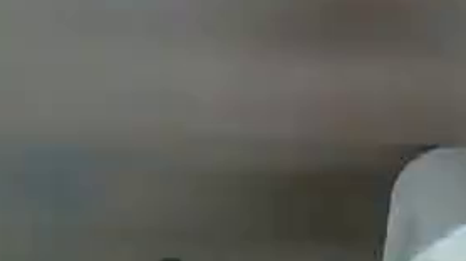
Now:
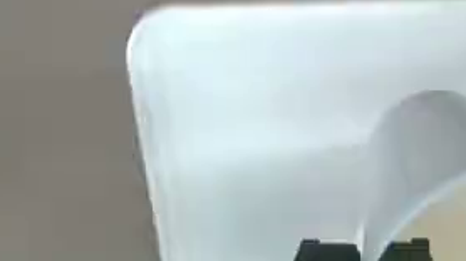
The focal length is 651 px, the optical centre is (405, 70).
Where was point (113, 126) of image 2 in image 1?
out of view
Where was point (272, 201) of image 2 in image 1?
out of view
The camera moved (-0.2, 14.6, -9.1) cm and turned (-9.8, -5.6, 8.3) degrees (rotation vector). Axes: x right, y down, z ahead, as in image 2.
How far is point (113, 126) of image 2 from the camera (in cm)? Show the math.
Match in image 1: out of view, so can't triangulate
Depth by eye: about 42.7 cm
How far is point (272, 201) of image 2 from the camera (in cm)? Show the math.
Match in image 1: out of view, so can't triangulate
Depth by eye: about 44.3 cm
